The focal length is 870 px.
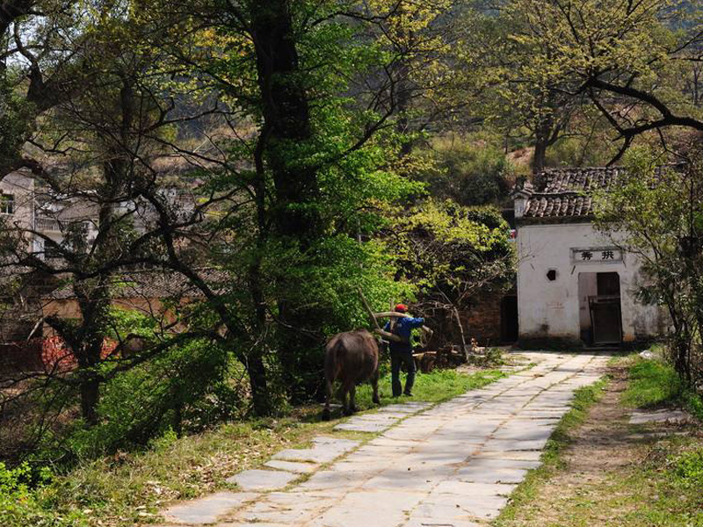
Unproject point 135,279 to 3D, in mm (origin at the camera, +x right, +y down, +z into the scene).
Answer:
(-3569, 269, 14359)

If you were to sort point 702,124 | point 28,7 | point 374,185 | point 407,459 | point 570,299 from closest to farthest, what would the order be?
point 407,459, point 702,124, point 374,185, point 28,7, point 570,299

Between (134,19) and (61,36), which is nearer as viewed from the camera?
(134,19)

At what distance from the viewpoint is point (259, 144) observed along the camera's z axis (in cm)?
1308

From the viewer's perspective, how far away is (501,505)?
671 centimetres

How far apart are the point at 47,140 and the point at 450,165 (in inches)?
1071

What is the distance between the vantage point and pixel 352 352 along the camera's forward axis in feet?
38.3

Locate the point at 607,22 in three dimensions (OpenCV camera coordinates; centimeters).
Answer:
(529, -499, 1794)

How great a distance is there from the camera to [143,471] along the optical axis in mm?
7480

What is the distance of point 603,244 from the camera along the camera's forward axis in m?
26.9

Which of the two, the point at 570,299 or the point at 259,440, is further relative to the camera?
the point at 570,299

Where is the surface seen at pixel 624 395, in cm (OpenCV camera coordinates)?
(457, 222, 1455)

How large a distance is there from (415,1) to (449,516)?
12744 mm

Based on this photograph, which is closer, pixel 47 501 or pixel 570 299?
pixel 47 501

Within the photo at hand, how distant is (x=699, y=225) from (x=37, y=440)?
32.7 ft

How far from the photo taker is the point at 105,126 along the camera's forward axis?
13852 millimetres

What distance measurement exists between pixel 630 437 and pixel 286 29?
26.8 ft

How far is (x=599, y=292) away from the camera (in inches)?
1208

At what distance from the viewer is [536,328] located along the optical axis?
27.6m

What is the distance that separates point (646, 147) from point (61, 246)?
417 inches

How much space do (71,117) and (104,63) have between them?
3.91 feet

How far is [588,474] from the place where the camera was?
317 inches

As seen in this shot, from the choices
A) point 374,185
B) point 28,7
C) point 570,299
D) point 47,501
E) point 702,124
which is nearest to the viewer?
point 47,501
